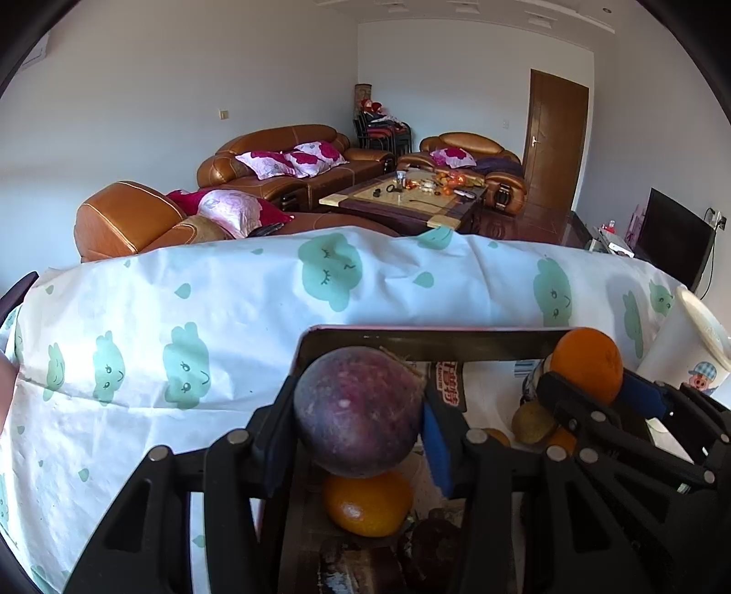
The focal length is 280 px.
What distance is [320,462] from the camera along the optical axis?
86 mm

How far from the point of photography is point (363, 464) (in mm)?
81

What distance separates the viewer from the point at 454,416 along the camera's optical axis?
87 mm

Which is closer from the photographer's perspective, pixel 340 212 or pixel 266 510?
pixel 266 510

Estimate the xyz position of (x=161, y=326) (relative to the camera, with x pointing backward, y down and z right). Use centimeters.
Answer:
(-17.3, 1.0, -14.8)

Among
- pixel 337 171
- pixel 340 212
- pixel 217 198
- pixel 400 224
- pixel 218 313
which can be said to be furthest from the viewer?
pixel 337 171

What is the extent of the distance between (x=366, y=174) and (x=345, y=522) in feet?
10.050

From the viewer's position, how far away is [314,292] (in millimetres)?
179

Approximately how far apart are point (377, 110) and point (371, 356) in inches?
170.25

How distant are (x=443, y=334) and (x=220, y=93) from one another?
2.953 metres

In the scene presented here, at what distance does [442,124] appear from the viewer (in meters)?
3.274

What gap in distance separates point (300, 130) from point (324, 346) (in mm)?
3244

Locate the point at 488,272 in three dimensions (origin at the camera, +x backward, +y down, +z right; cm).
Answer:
(-19.0, -3.0, 9.7)

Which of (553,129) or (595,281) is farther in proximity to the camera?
(553,129)

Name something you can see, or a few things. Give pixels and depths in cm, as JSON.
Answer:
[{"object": "purple fruit", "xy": [357, 411], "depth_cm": 8.2}]

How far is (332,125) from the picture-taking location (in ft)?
10.771

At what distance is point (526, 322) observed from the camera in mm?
180

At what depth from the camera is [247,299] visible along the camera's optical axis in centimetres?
17.8
